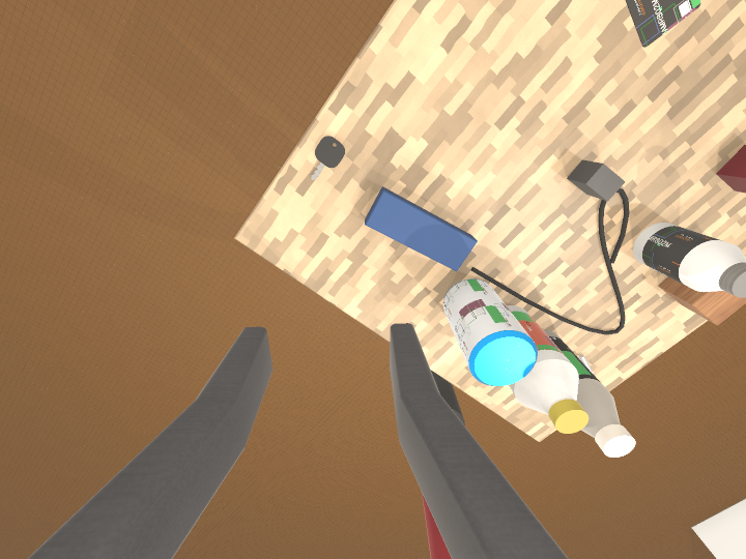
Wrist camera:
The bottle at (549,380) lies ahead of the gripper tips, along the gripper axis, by 16.9cm.
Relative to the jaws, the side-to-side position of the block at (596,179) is 24.5cm right.
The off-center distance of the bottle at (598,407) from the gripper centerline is 24.6cm right.
